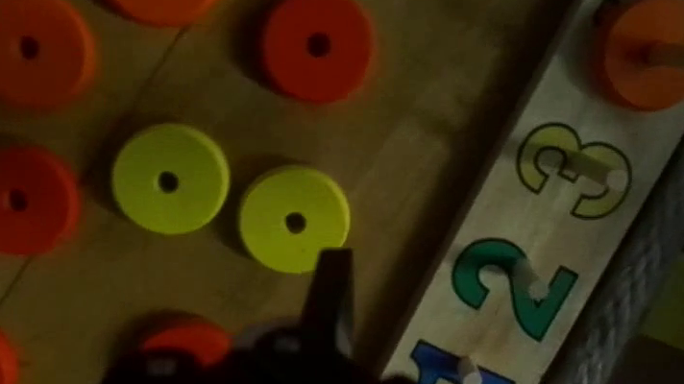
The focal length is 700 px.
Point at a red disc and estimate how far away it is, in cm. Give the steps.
Location: (13, 200)
Edges: (16, 147), (16, 253)
Apparent size = 253 - 147 = 106 px
Physical size ≈ 3.6 cm
Distance = focal length × physical size / apparent size = 700 × 3.6 / 106 = 23.8 cm
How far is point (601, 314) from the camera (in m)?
0.253
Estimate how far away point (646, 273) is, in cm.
24.8
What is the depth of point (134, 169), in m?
0.232
